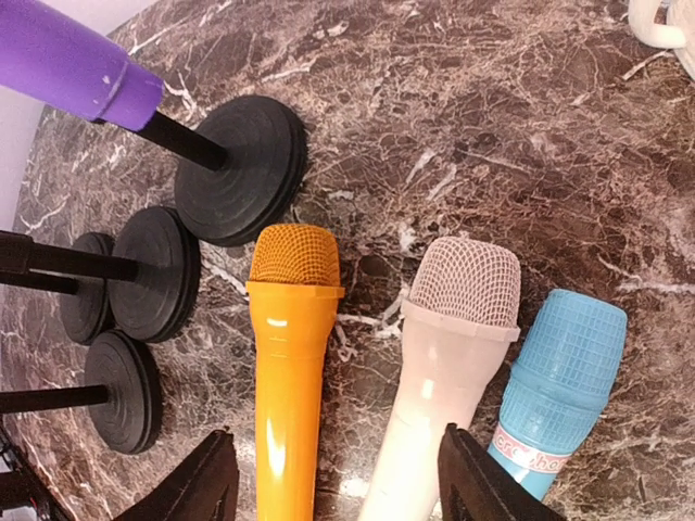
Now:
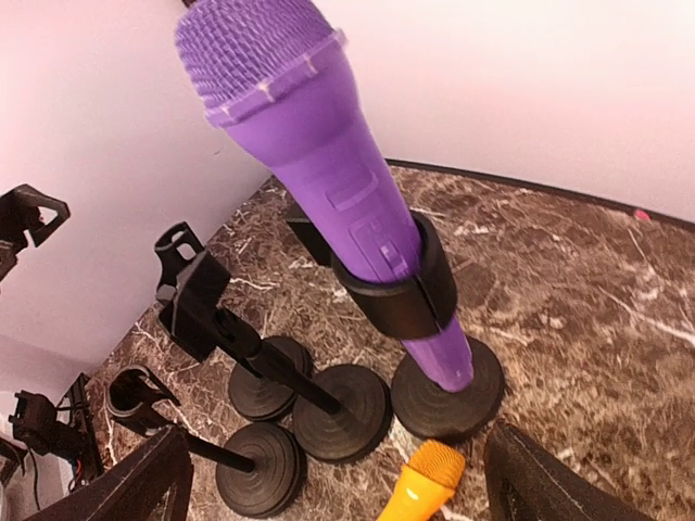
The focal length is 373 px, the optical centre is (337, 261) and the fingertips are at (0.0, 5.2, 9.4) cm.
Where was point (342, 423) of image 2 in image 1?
[147, 282]
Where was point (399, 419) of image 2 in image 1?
[203, 240]
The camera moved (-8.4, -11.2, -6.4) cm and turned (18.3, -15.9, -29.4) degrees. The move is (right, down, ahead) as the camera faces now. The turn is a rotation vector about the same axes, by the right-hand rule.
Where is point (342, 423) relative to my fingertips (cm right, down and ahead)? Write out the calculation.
Same point in image 1: (147, 282)
Lens distortion: too large to triangulate
Depth by eye ≈ 33.6 cm
Right of the camera ≈ 0.5 cm
Down from the camera ≈ 15.7 cm
From the fingertips = (right, down, depth) − fingertips = (0.5, 15.7, 33.6) − (0.0, 5.2, 9.4) = (0.5, 10.5, 24.2) cm
Would closing now pinch that exact spot? no
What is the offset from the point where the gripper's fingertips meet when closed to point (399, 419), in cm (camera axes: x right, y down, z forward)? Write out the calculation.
Same point in image 1: (203, 240)
Lens distortion: too large to triangulate
Depth by eye ≈ 32.7 cm
Right of the camera ≈ 5.8 cm
Down from the camera ≈ 14.9 cm
From the fingertips = (right, down, depth) − fingertips = (5.8, 14.9, 32.7) − (0.0, 5.2, 9.4) = (5.8, 9.7, 23.3) cm
Would closing now pinch that exact spot? no
